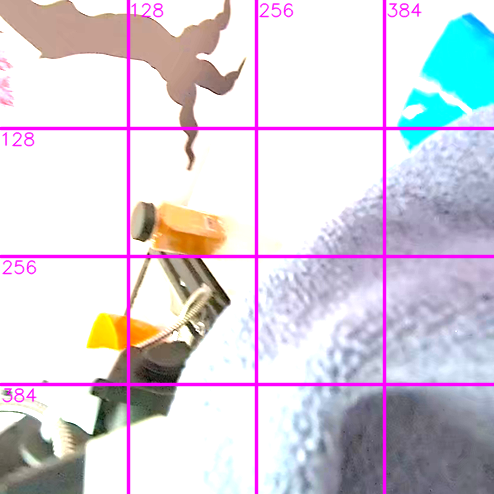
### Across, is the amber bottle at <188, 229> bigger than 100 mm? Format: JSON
{"answer": false}

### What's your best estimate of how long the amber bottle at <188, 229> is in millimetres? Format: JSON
{"answer_mm": 112}

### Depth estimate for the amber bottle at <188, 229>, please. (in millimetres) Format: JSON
{"answer_mm": 470}

